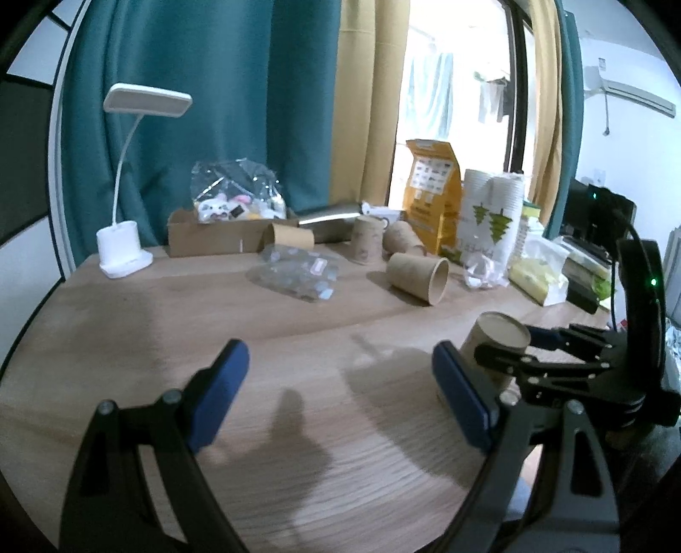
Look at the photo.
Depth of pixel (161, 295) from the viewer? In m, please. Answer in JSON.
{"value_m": 0.317}
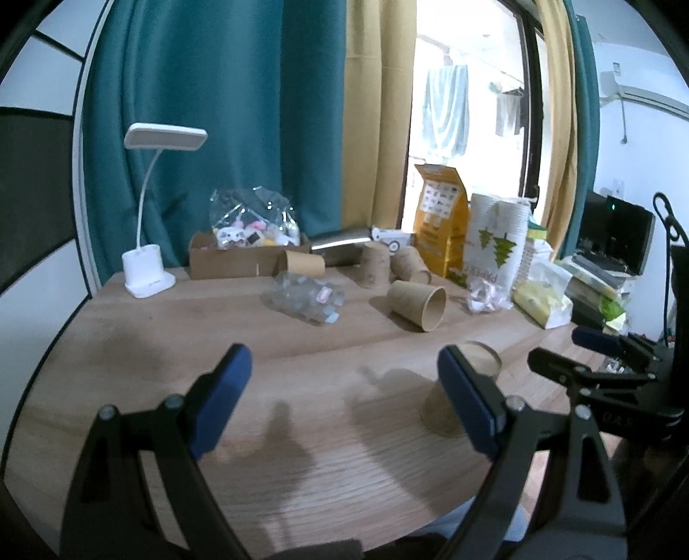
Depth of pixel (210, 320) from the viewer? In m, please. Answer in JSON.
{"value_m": 0.377}
